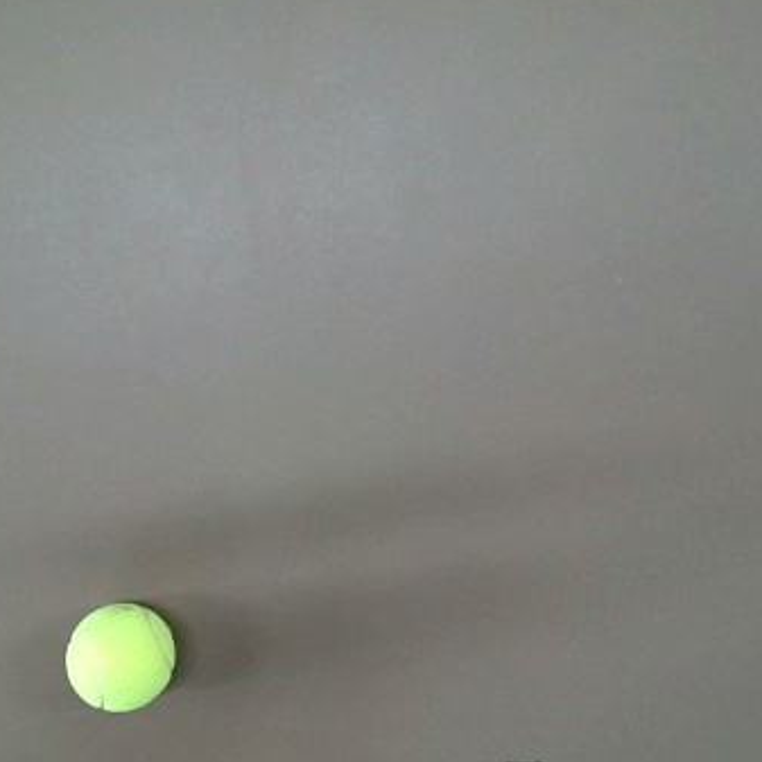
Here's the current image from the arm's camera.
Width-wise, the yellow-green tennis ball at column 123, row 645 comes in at 6.6 cm.
